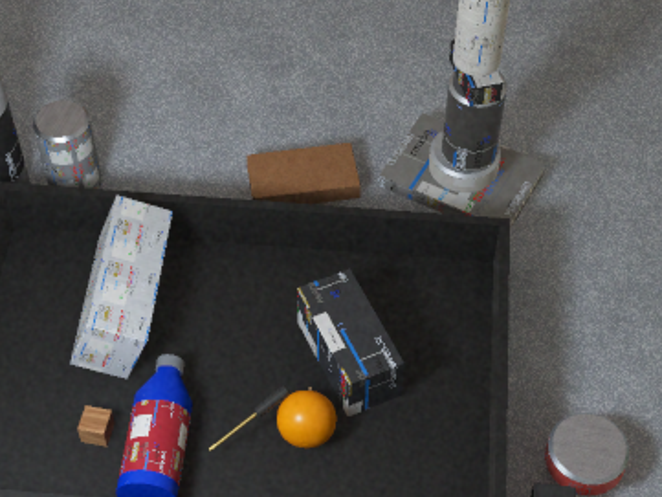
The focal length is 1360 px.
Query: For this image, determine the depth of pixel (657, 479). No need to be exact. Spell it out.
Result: five feet
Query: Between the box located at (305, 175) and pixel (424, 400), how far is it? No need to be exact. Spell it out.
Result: one foot
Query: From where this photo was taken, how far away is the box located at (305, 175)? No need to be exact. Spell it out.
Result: five feet
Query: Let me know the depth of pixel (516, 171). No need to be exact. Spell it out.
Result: five feet
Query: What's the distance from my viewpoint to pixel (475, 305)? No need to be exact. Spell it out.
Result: five feet
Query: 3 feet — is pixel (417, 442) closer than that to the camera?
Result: no
